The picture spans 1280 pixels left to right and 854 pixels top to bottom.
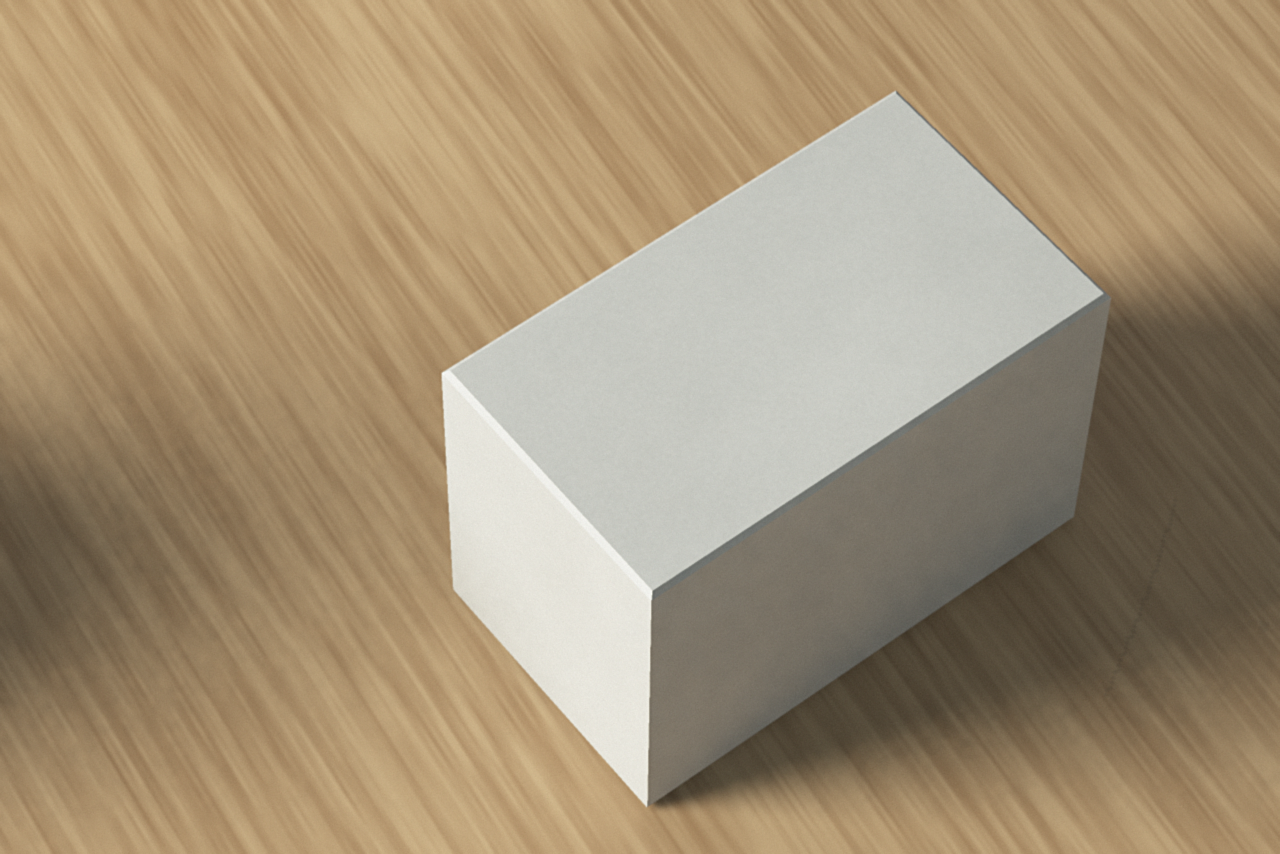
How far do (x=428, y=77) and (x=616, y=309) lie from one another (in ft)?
0.36

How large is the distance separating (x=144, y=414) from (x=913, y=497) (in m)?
0.13

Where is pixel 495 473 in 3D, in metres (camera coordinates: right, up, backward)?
(-0.020, -0.006, -0.588)

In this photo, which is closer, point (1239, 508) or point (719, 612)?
point (719, 612)

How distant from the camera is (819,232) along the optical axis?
1.962ft

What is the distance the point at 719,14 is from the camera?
696 mm

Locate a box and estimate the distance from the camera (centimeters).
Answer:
[770,442], 57.8 centimeters

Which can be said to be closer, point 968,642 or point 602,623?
point 602,623

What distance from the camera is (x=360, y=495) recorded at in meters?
0.64

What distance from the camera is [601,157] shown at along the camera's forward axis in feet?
2.23

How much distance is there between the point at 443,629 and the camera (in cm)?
62.8

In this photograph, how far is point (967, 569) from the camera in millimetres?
627

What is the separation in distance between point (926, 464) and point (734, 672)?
4.0 cm

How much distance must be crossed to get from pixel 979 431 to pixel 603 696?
6.5cm

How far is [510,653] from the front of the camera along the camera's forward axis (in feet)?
2.05

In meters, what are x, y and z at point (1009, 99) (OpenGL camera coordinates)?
(0.060, 0.053, -0.686)

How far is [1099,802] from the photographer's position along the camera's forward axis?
0.61 meters
